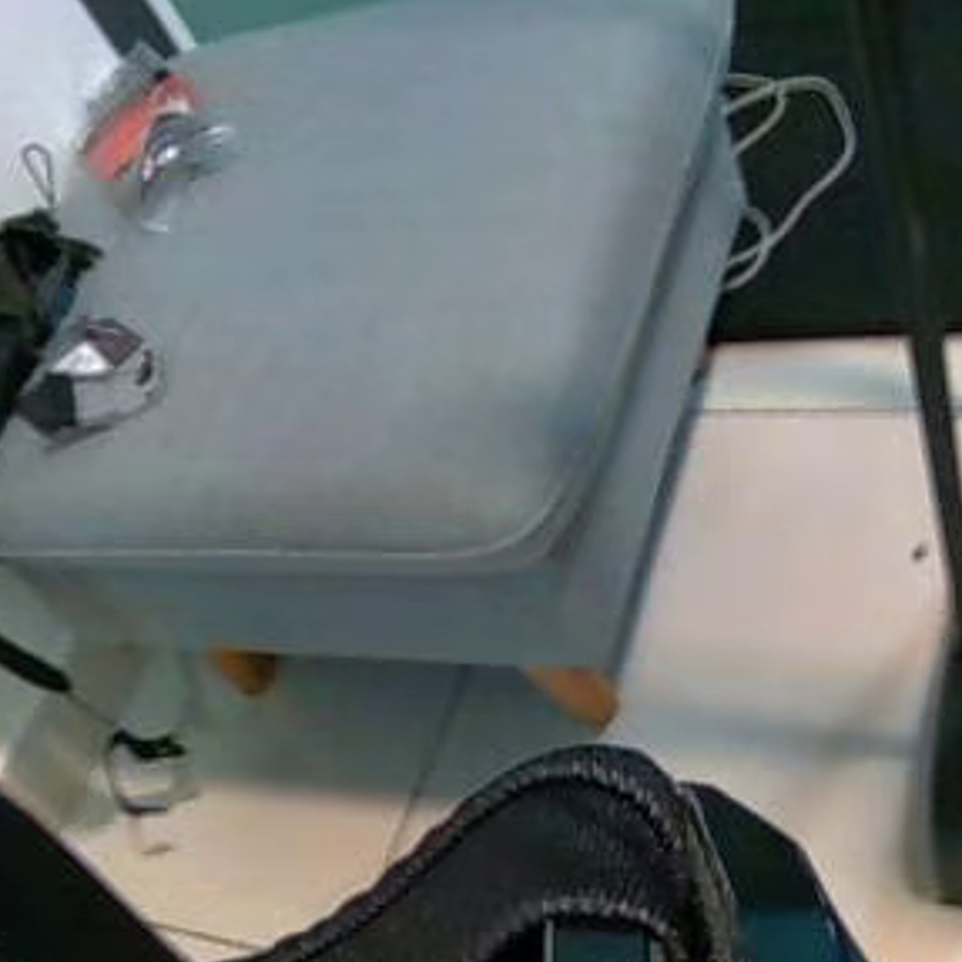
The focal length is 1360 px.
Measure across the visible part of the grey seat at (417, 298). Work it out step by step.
True span ≈ 48.3 cm
Edges: (77, 211), (694, 369)
Span in the image = √((694 − 77)² + (369 − 211)²) = 637 px
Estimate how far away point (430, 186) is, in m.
0.894
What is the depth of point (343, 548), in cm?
79.9
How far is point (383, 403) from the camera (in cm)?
79.9
